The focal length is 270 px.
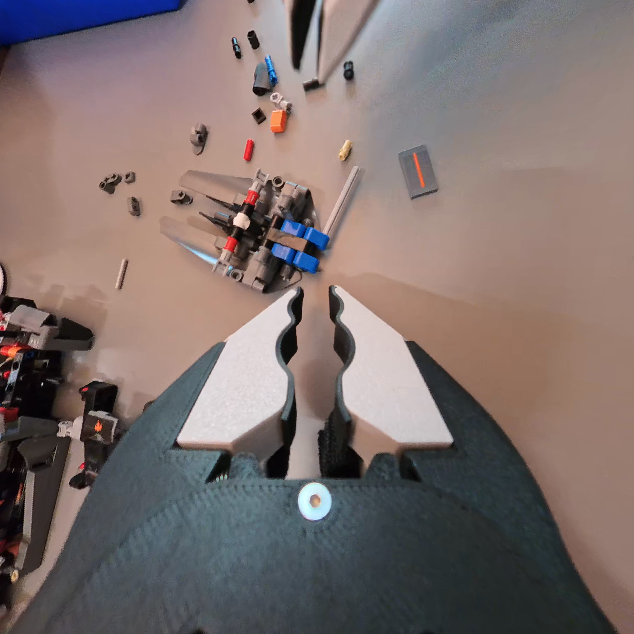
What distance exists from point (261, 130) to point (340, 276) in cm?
13.2

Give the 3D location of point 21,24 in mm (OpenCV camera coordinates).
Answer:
(-302, -299, 271)

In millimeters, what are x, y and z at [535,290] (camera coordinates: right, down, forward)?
(116, -14, 142)

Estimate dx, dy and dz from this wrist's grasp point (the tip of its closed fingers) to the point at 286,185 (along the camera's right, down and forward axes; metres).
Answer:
(-0.019, -0.066, 0.013)

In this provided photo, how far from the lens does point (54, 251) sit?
0.764 feet

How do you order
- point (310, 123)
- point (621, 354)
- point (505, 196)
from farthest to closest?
point (310, 123) > point (505, 196) > point (621, 354)

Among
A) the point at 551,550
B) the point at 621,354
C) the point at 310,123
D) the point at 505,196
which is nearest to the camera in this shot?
the point at 551,550

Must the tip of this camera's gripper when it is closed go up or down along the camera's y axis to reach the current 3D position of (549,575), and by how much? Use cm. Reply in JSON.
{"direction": "down", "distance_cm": 5.8}

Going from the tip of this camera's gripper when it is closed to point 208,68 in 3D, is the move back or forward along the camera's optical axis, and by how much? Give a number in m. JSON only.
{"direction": "forward", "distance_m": 0.070}

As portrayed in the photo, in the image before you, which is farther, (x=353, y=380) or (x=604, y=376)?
(x=604, y=376)

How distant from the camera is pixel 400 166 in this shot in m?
0.170

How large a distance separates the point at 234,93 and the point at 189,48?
7.4 centimetres

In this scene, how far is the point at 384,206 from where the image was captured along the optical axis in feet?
0.553

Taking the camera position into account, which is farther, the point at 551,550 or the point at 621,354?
the point at 621,354

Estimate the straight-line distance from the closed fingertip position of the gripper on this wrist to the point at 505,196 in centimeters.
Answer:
12.0

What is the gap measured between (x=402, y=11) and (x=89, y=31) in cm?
30.8

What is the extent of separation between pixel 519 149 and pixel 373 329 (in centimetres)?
15.0

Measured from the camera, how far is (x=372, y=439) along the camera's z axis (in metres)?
0.066

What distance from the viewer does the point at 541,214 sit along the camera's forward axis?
0.146 metres

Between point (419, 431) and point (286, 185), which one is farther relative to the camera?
point (286, 185)

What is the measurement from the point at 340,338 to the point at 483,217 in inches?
4.71

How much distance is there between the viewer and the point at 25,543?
0.590 ft

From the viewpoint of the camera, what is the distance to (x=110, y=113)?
0.794 ft

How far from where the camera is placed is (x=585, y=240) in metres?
0.140

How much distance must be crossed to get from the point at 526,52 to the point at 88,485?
380mm

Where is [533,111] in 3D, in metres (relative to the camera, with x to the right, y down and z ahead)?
(0.126, -0.120, 0.155)

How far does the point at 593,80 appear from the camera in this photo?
15.0 cm
